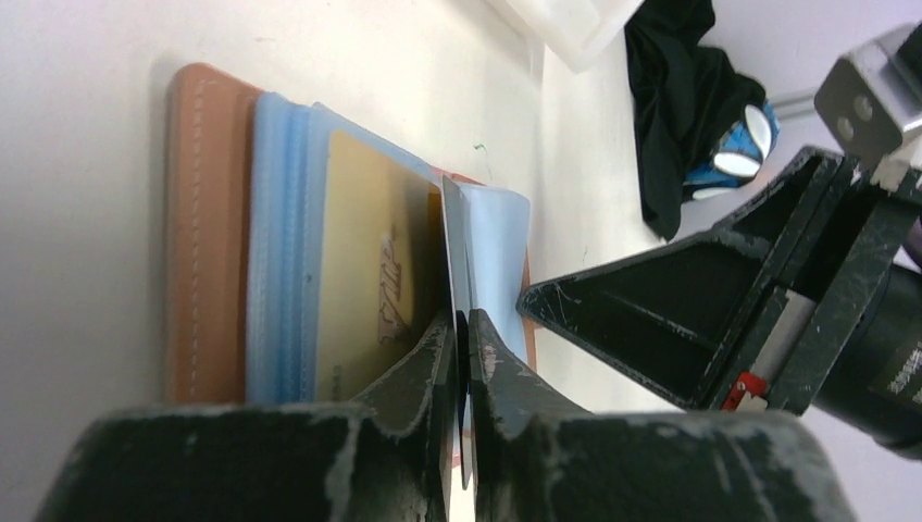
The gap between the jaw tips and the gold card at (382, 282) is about 3.4 centimetres.
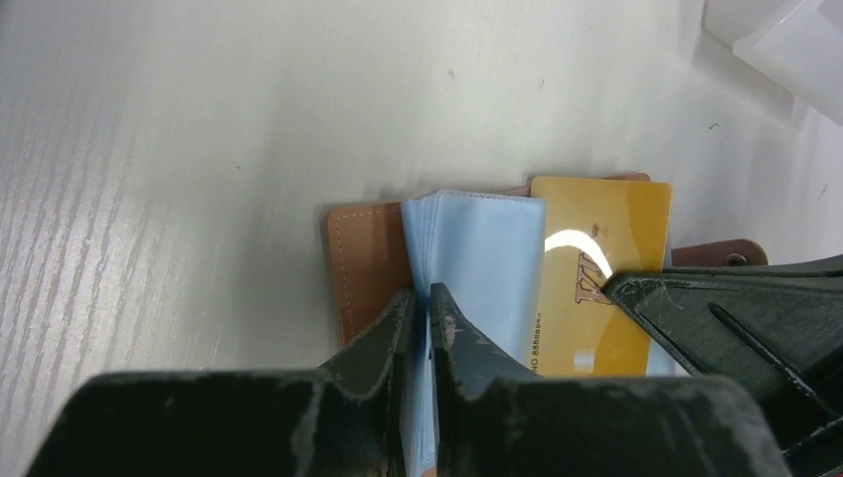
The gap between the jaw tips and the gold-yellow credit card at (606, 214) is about 8.0 centimetres.
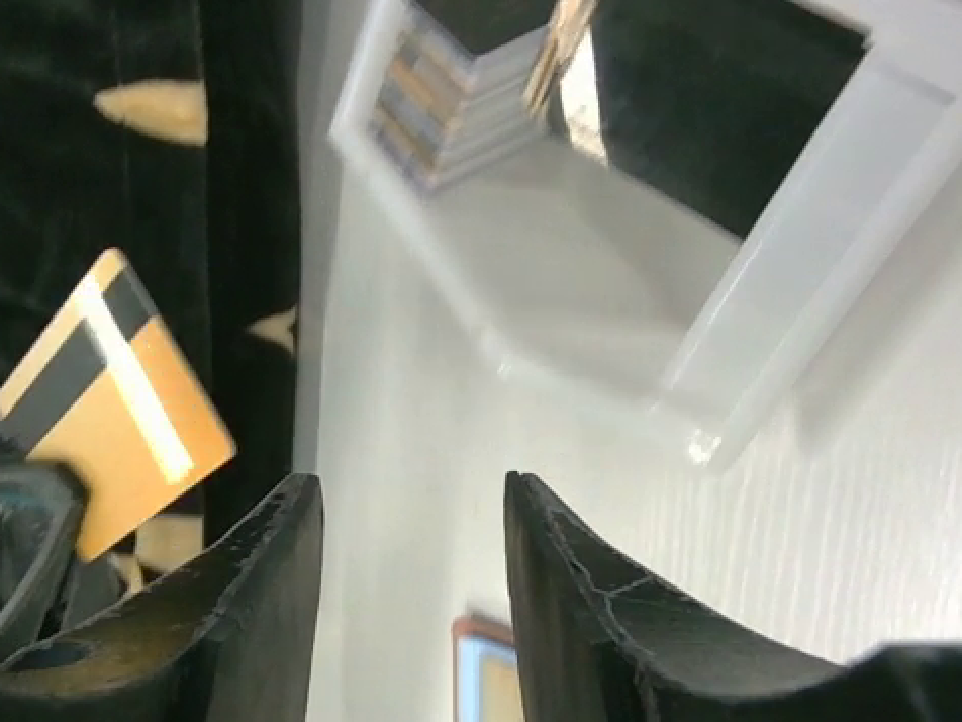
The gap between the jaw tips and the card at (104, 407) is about 9.6 centimetres.
